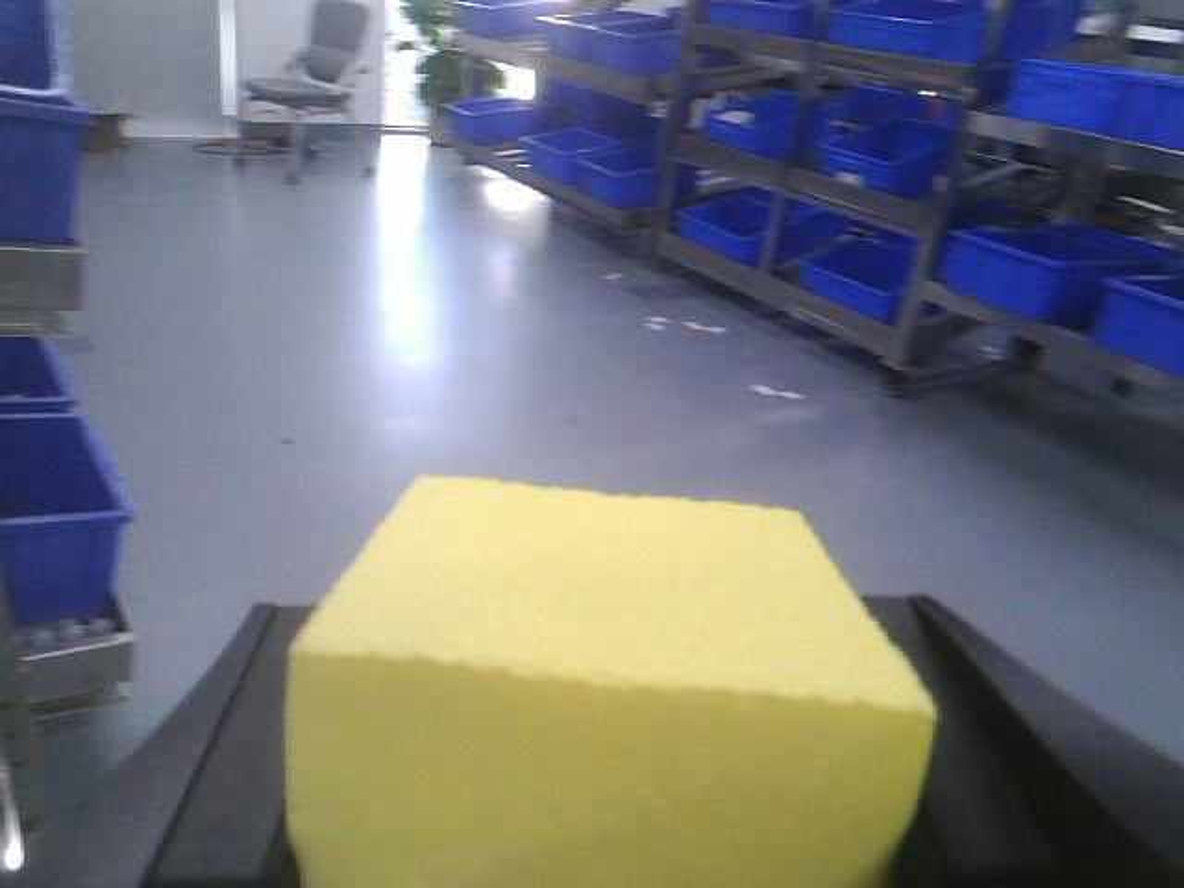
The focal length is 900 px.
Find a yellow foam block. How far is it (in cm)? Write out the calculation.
Position in the image: (602, 722)
Edge pixels: (287, 681), (924, 681)
Size in pixels = 924 − 287 = 637 px
Actual size ≈ 5.5 cm
Distance = focal length × actual size ÷ size in pixels = 900 × 5.5 ÷ 637 = 7.8 cm
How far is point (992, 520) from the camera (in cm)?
220.6
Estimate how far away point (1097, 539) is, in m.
2.177
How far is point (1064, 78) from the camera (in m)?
2.431
